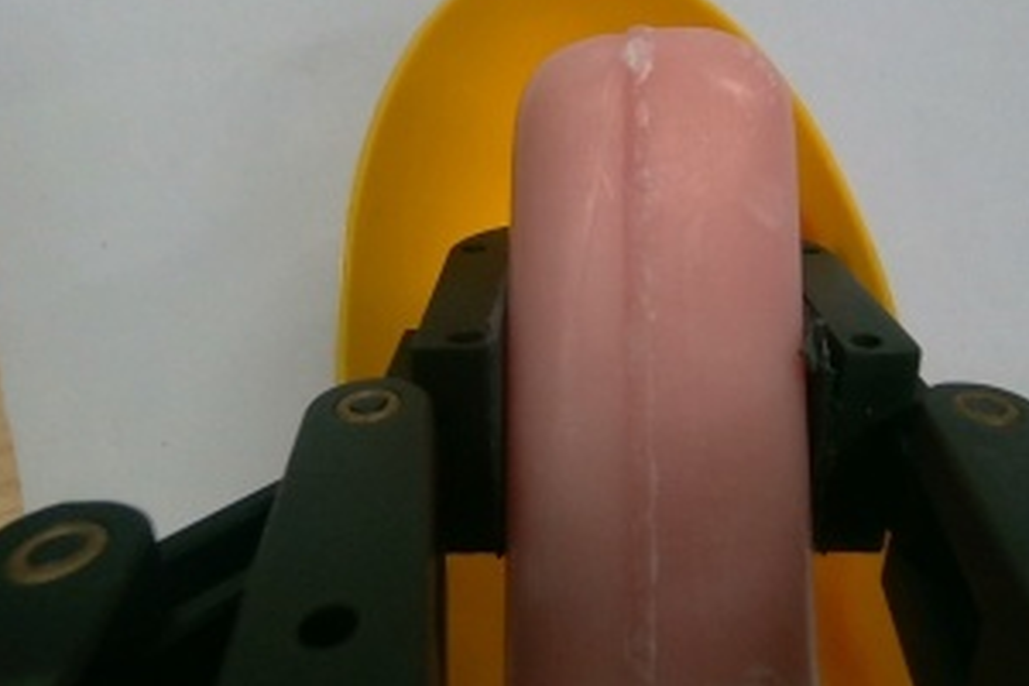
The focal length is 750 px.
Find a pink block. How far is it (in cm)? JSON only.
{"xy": [660, 622], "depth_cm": 7.4}
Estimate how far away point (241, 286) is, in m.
0.147
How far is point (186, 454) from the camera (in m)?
0.139
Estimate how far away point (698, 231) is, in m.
0.081
